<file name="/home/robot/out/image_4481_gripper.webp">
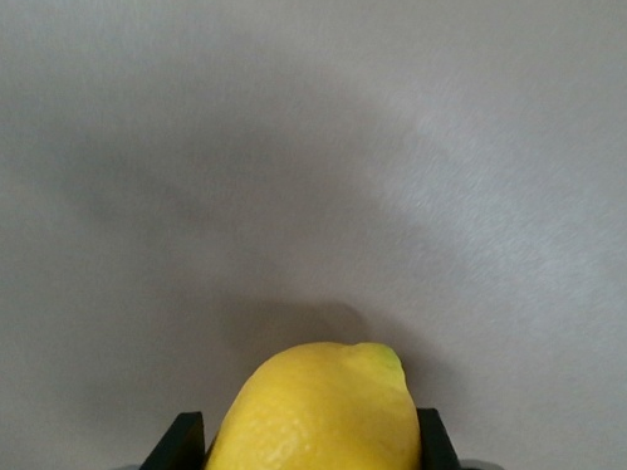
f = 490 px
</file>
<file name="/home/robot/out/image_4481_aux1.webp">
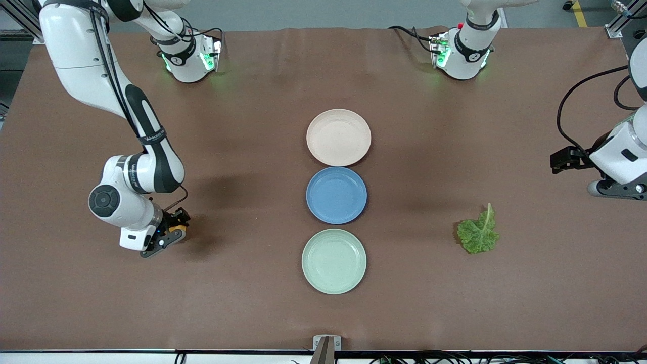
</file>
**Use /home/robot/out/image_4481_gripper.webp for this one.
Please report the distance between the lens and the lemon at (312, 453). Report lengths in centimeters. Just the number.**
11.3

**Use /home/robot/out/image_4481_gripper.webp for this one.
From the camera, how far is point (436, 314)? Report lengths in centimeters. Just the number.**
16.5

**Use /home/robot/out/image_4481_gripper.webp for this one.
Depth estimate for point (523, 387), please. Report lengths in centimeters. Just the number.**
16.6

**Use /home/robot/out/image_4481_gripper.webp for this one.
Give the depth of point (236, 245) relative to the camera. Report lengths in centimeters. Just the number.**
16.8

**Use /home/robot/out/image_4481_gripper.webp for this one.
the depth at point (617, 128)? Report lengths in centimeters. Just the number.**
15.4

